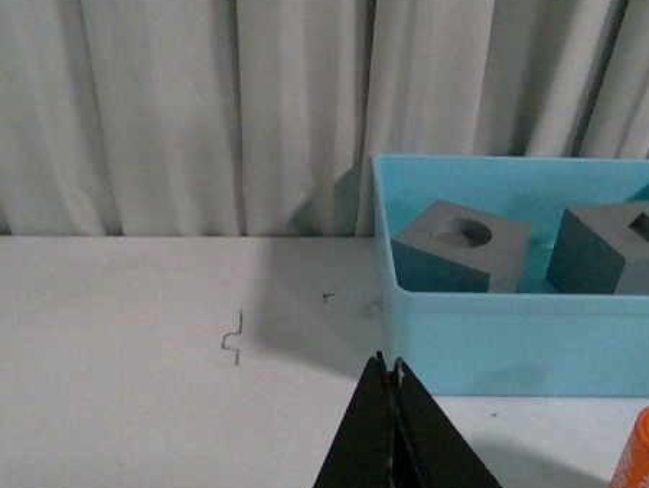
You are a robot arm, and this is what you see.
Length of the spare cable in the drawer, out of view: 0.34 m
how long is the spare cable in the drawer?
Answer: 0.34 m
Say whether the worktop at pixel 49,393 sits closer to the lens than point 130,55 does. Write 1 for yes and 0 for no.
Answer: 1
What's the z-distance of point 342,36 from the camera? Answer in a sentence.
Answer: Point 342,36 sits about 510 millimetres away.
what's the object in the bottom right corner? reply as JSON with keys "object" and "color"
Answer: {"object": "rounded, cylinder-like item, partly out of frame", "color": "orange"}
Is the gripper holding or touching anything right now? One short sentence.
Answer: No, the gripper doesn't appear to be holding anything.
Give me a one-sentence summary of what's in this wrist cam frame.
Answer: A light blue open bin holding two grey blocks sits on a white surface in front of pale curtains, with dark pointed gripper tips at the bottom and part of an orange object in the lower right corner.
